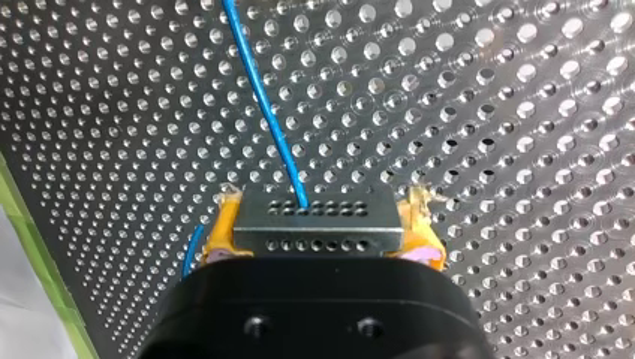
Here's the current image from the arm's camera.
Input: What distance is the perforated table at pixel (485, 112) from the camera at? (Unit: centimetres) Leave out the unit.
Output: 25.3
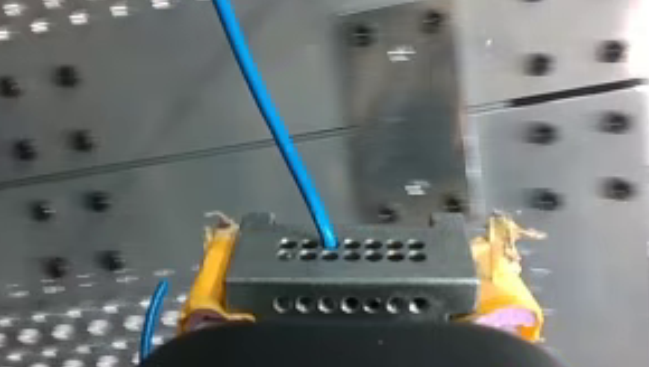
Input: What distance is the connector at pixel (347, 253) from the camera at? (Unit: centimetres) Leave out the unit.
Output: 11.9
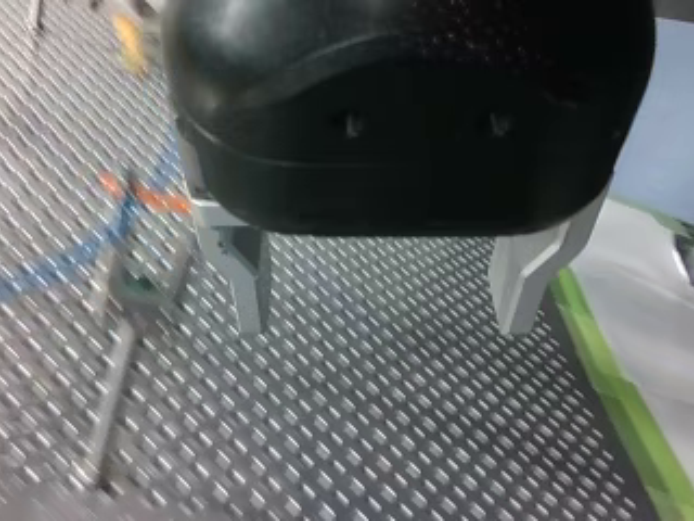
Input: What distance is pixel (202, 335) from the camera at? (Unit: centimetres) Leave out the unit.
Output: 42.7
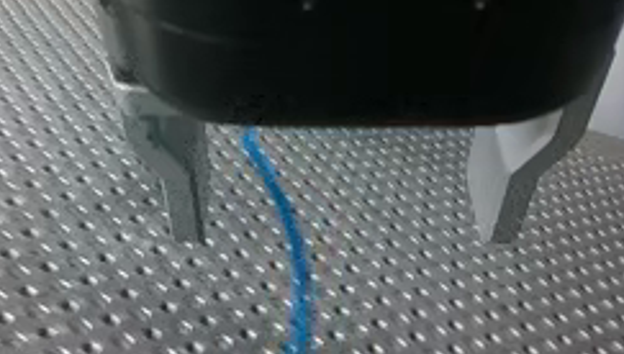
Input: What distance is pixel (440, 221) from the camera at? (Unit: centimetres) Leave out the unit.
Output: 51.7
